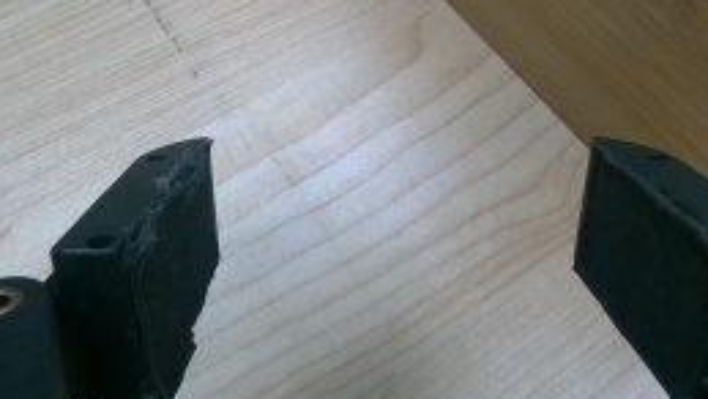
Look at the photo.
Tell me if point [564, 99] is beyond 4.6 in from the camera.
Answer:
Yes
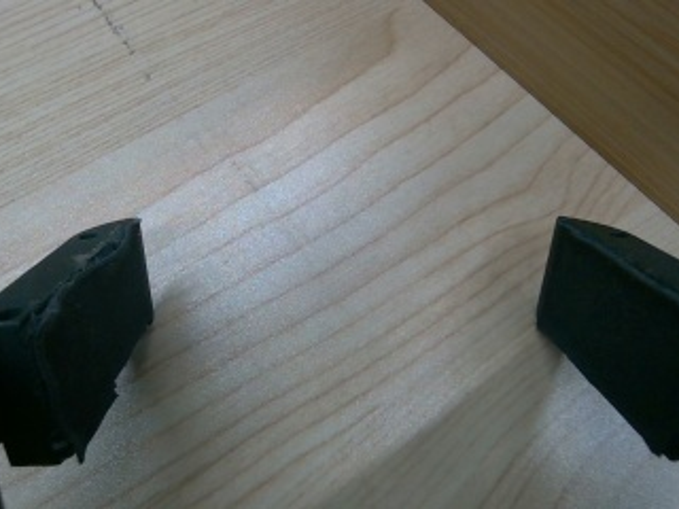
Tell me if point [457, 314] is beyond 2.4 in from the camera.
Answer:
Yes
